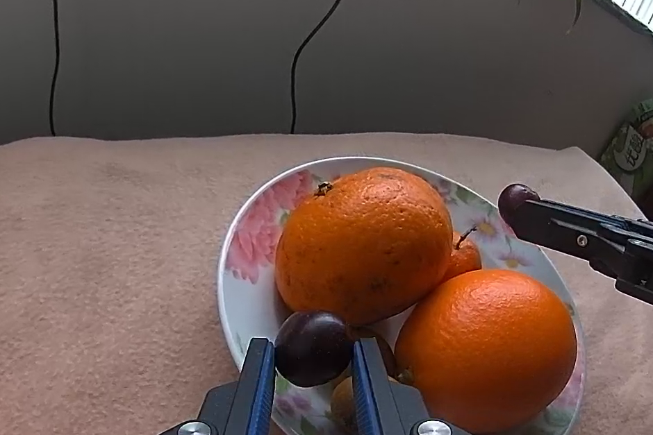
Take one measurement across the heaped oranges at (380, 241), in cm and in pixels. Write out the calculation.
Actual size ≈ 7.1 cm
Edges: (276, 282), (450, 214)
Size in pixels = sqrt((450 - 276)^2 + (282 - 214)^2) = 187 px
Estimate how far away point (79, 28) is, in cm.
29.0
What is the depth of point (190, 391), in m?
0.15
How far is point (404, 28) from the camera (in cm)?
40.0
